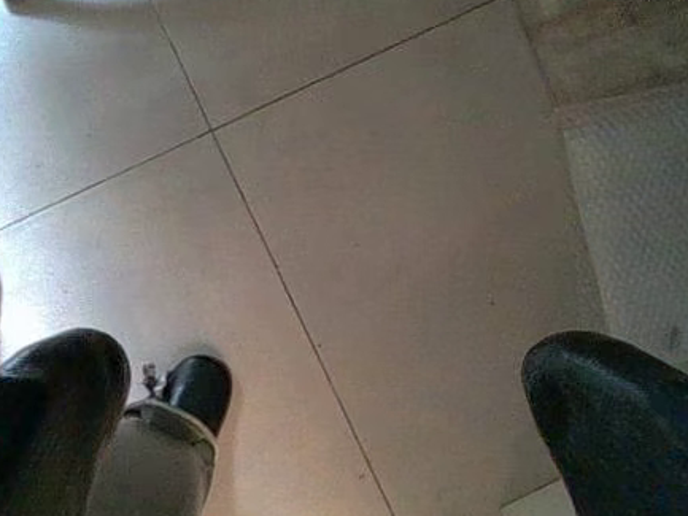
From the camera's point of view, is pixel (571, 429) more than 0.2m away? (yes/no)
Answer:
no
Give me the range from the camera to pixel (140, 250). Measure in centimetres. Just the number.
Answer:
62.5
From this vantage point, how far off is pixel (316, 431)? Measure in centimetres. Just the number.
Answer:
64.9
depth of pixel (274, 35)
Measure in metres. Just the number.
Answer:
0.642
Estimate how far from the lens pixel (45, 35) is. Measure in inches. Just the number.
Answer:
24.0
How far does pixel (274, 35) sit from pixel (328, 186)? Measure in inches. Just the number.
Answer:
6.2
